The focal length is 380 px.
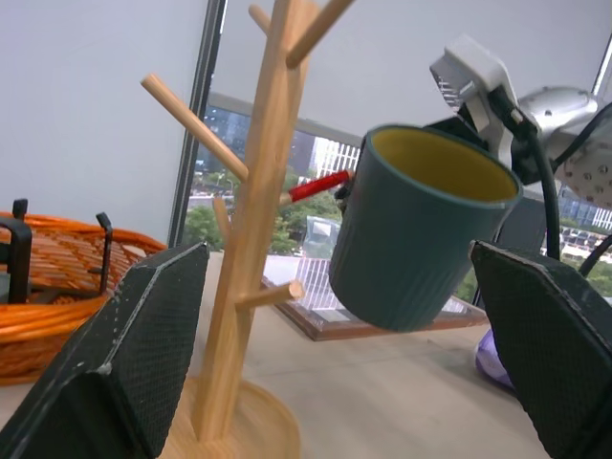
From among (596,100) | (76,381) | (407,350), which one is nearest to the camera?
(76,381)

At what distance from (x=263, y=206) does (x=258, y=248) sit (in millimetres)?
25

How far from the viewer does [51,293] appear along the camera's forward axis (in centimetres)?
35.6

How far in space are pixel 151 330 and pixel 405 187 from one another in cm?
13.2

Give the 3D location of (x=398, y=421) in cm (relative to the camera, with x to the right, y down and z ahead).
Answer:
(8.5, 17.4, 34.4)

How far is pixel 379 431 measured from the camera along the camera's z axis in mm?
321

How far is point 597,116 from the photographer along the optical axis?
0.835ft

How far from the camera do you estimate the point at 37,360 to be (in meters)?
0.236

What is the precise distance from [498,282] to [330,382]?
338mm

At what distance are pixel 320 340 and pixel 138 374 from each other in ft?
1.440

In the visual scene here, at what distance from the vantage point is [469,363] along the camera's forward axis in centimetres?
51.4

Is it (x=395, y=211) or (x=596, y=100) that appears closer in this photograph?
(x=395, y=211)

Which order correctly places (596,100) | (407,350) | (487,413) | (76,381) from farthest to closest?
(407,350)
(487,413)
(596,100)
(76,381)

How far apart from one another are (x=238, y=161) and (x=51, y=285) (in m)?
0.288

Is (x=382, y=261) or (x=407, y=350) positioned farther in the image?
(x=407, y=350)

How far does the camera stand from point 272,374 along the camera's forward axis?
378 mm

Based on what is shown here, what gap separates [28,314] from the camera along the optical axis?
210 millimetres

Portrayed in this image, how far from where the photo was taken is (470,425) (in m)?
0.365

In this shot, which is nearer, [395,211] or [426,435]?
[395,211]

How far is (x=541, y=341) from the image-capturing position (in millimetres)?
70

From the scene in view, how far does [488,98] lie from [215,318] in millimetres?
204

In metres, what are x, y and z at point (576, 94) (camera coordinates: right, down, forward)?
(0.195, -0.100, 0.269)

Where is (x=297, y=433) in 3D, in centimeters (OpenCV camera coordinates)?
(-0.6, 14.5, 26.8)
